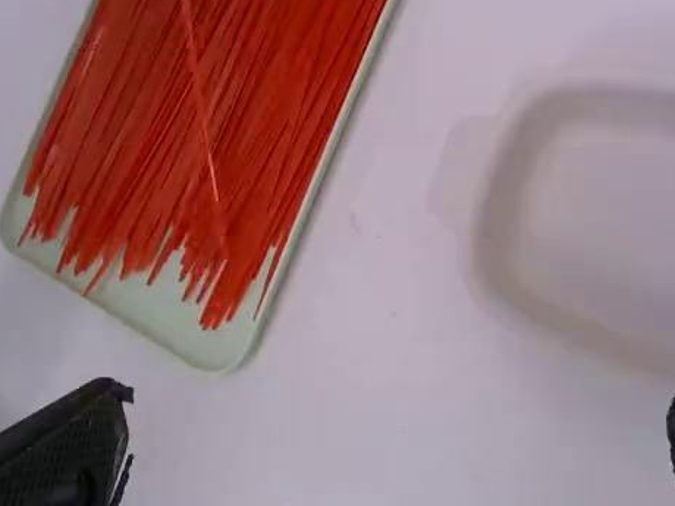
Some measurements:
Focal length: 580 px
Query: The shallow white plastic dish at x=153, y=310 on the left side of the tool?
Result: yes
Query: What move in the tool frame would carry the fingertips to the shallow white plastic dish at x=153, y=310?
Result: 17.6 centimeters to the left, 17.8 centimeters down, 26.0 centimeters forward
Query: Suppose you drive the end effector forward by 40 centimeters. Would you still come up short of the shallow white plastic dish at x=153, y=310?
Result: no
